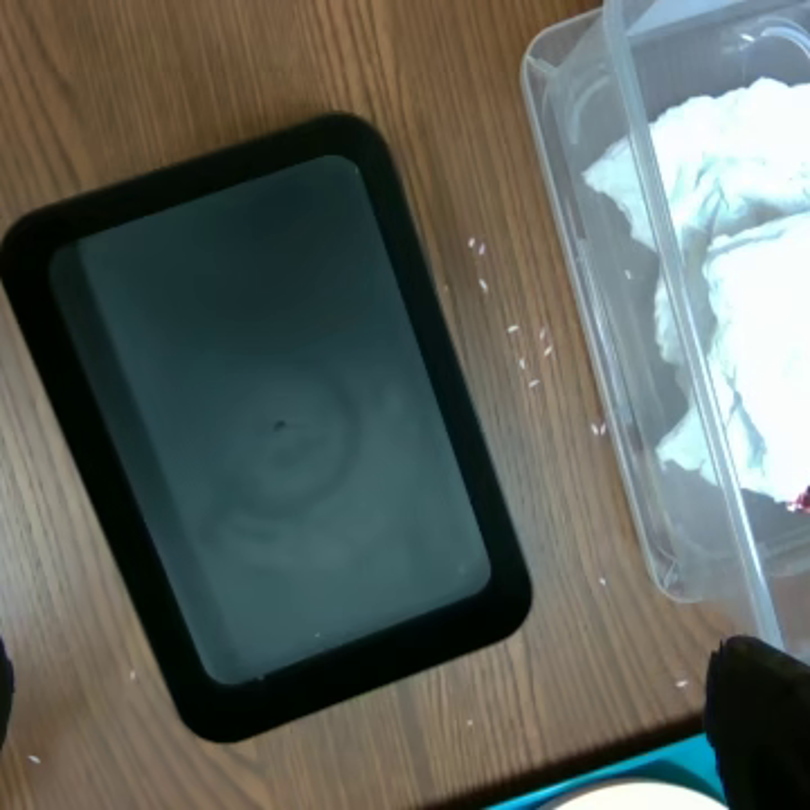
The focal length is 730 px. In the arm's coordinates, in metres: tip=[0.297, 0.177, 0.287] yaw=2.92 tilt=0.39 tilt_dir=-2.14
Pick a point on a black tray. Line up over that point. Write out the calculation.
Black tray: at (271, 428)
Spot straight below the gripper: (281, 419)
Gap right in the image ~ -0.005 m
Gap up in the image ~ -0.005 m
Image right, in the arm's axes = (cos(yaw), sin(yaw)) = (cos(2.92), sin(2.92)) = (-0.976, 0.220)
Image up, in the arm's axes = (-sin(yaw), cos(yaw)) = (-0.220, -0.976)
Move = gap right * image right + gap up * image up = -0.005 * (-0.976, 0.220) + (-0.005) * (-0.220, -0.976) = (0.006, 0.004) m
Goal = tip + move = (0.297, 0.177) + (0.006, 0.004) = (0.303, 0.181) m
Length of the move = sqrt(0.006**2 + 0.004**2) = 0.007 m
Lined up before the move (within 0.02 m)? 0.007 < 0.02, so yes
